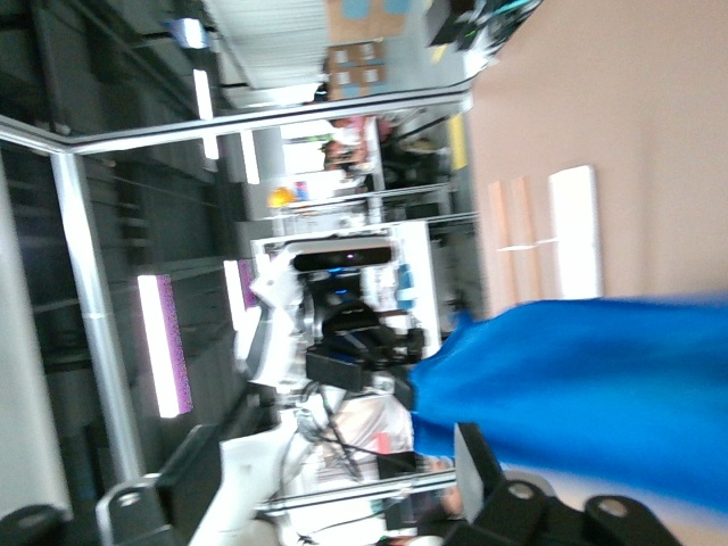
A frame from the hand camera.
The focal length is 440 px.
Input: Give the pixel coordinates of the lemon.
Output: There isn't a lemon in this view.
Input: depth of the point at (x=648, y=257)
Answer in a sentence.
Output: I'd estimate 0.609 m.
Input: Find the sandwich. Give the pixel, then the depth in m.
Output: I can't spot any sandwich.
